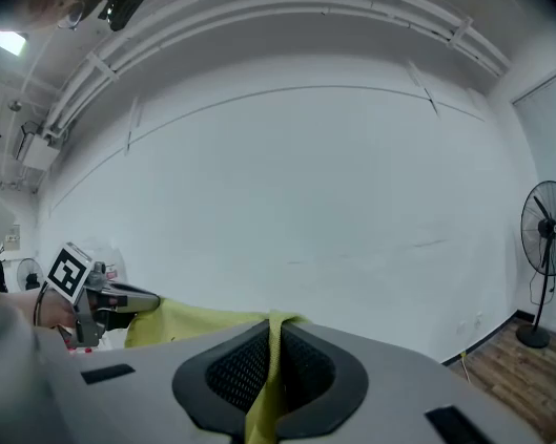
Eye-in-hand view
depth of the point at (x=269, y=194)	816 mm
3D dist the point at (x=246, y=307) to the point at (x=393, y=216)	923 mm
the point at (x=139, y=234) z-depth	886 mm
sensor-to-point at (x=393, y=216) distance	733 mm
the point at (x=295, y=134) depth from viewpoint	836 mm
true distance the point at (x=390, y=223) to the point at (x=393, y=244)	113 mm
